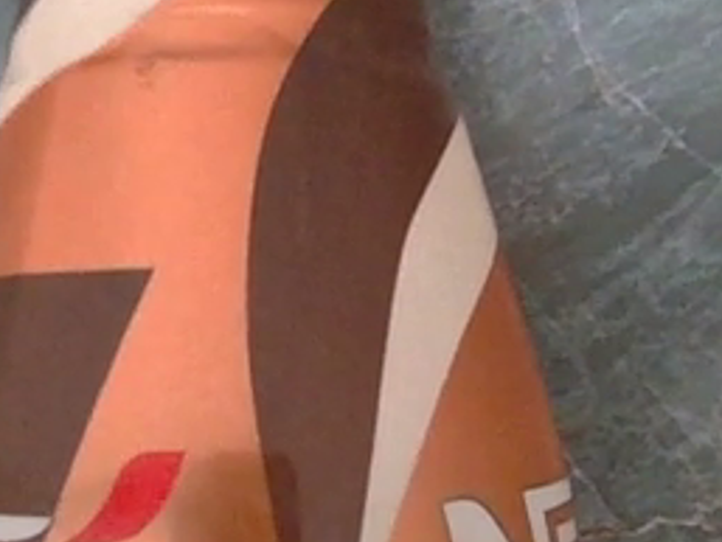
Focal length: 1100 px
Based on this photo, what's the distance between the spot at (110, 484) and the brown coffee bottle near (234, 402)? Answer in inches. approximately 0.4 inches
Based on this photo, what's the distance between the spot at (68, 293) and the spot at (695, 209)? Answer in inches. approximately 2.6 inches
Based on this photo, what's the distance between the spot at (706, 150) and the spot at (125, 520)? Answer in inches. approximately 2.8 inches
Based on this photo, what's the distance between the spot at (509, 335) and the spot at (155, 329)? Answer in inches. approximately 1.1 inches
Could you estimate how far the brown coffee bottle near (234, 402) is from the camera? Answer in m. approximately 0.071 meters
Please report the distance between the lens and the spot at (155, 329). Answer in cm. approximately 7.2 centimeters
